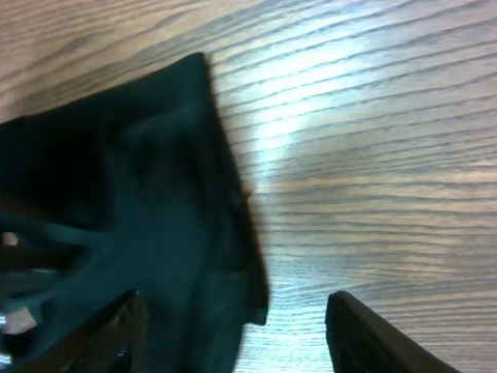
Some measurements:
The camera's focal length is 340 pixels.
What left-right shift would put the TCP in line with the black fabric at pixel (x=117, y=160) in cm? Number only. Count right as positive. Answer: -8.7
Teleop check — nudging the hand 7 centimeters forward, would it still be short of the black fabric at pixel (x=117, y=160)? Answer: Yes.
